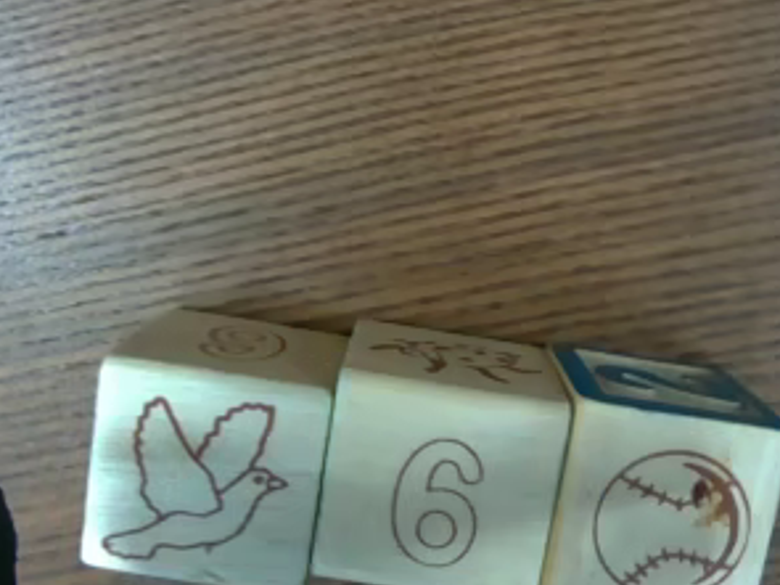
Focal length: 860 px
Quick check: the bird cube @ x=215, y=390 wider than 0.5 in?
yes
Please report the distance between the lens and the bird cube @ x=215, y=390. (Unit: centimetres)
11.1
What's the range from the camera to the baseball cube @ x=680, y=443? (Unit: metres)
0.110
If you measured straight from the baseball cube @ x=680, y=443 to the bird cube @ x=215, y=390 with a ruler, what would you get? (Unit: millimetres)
60
